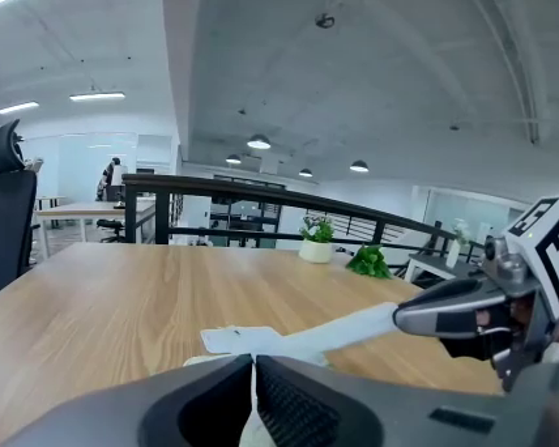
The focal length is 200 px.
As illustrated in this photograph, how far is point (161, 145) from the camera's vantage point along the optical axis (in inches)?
181.24

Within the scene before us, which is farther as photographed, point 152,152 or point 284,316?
point 152,152

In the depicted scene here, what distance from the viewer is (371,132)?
5.011 metres

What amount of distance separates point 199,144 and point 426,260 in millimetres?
6286

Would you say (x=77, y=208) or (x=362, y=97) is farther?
(x=362, y=97)

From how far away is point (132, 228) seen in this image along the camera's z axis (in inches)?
29.83

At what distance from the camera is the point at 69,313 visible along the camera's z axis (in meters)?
0.196

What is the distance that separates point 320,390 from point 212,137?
22.302 ft

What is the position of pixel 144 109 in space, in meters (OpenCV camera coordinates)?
(-2.991, -2.803, 3.766)

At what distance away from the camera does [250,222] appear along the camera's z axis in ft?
24.409

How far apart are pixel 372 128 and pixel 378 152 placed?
3.581 feet

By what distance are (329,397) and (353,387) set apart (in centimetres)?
1.1

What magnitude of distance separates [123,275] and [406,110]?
17.255 ft

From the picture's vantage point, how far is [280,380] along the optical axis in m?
0.073

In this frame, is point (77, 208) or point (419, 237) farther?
point (419, 237)

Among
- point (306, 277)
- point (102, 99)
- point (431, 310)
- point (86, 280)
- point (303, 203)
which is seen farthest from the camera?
point (102, 99)

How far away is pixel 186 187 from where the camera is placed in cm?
80.9

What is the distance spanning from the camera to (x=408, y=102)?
138.05 inches

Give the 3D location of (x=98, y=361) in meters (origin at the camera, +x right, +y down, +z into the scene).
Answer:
(-0.216, 0.159, 0.141)

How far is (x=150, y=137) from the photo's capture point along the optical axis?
14.342 ft

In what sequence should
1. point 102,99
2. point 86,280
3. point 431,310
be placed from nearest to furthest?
point 431,310 → point 86,280 → point 102,99

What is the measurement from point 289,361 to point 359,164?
6.029m

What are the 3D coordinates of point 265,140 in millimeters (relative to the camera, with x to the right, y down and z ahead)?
(-268, -1815, 4257)
